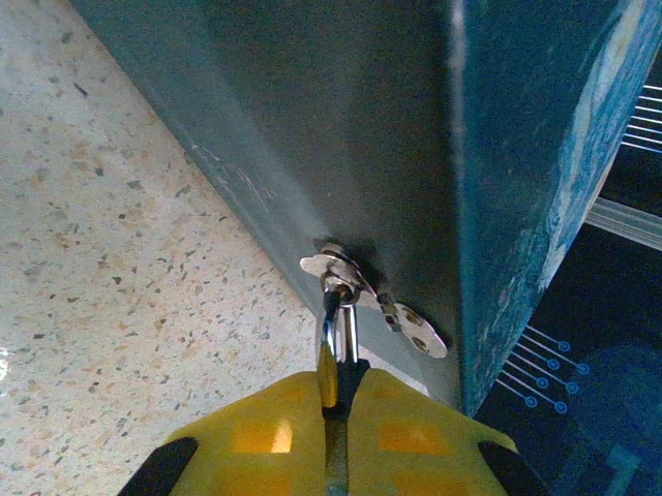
the spot at pixel column 434, row 116 depth estimate	4 cm
depth of the spot at pixel column 264, row 161	7 cm
measured distance the spot at pixel column 323, row 233 to the silvery hasp at column 414, row 329	3 cm
spatial distance the spot at pixel column 637, row 271 to the spot at pixel column 264, row 161	83 cm
depth reading for the silvery hasp at column 414, row 329	8 cm
nearer of the spot at pixel column 282, row 40 and the spot at pixel column 637, row 271	the spot at pixel column 282, row 40
the spot at pixel column 419, row 266 distance to camera	6 cm
depth at the spot at pixel column 109, row 103	9 cm
